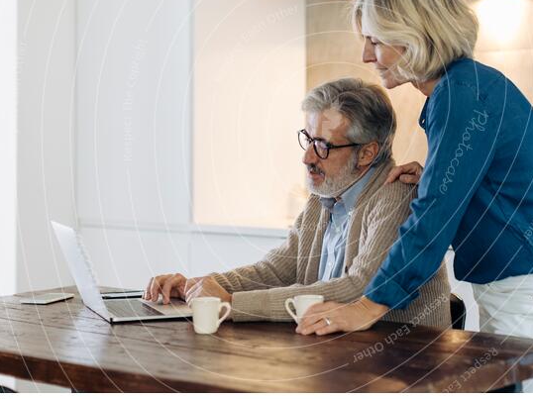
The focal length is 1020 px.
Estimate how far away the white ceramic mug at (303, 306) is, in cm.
181.2
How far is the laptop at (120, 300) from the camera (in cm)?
197.9
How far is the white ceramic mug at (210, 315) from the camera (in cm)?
180.5
